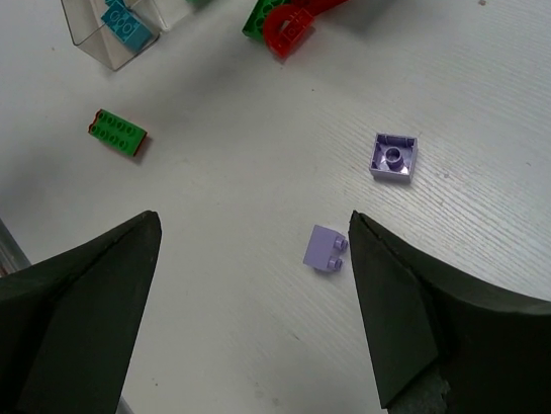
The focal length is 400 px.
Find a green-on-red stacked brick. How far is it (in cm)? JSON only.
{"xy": [116, 134], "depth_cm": 42.0}
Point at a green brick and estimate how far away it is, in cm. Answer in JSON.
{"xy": [267, 8], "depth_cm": 41.5}
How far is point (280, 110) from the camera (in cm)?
38.7
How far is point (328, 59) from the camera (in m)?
0.382
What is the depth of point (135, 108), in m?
0.460
